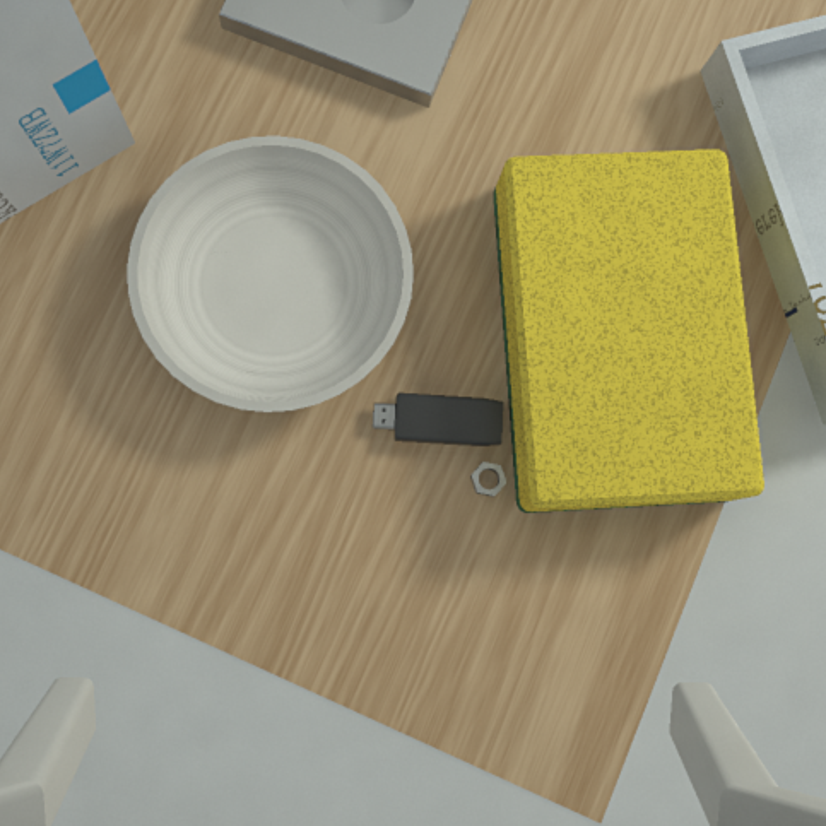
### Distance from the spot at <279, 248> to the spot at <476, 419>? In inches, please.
About 3.3 inches.

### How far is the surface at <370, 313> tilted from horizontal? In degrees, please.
About 42°.

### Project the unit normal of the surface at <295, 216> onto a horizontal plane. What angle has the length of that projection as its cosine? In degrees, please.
About 82°.

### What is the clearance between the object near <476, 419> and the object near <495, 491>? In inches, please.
About 0.2 inches.

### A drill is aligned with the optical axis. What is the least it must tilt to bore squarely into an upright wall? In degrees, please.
About 81°.

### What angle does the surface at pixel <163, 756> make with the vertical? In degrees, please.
About 90°.

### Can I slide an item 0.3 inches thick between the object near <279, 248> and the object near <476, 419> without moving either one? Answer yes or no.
Yes.

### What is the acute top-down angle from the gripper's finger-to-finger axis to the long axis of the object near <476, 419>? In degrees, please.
About 3°.

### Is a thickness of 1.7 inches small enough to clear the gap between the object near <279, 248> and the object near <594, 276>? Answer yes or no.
No.

